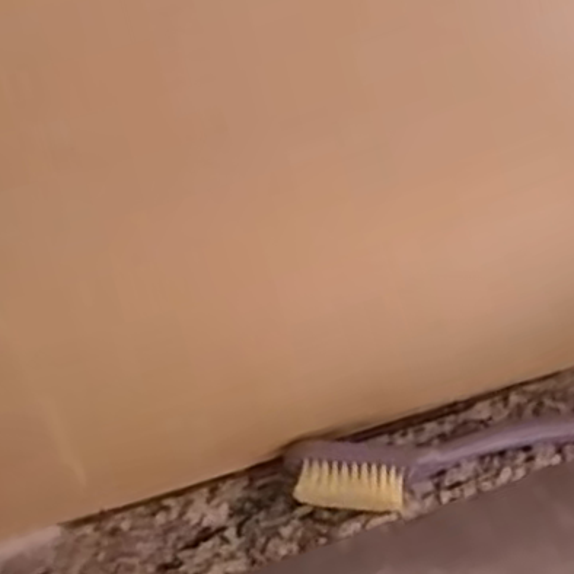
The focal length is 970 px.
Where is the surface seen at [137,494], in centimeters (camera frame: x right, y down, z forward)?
(-9.2, 12.8, 60.5)

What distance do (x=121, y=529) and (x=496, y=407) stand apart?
0.254m

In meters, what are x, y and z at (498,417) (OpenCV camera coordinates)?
(0.141, 0.087, 0.641)

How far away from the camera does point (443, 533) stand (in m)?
0.712

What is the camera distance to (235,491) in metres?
0.609

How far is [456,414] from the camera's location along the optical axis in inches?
25.30

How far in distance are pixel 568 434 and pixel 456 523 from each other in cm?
13.4

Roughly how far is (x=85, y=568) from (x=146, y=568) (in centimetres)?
3.6

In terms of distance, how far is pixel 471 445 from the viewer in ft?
2.020

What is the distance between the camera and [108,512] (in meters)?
0.602

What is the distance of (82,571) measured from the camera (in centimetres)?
58.2

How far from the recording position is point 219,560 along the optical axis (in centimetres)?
58.9

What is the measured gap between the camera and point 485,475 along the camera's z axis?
622mm

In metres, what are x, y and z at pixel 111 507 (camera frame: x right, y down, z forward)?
(-0.107, 0.135, 0.599)

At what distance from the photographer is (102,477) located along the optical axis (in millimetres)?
605
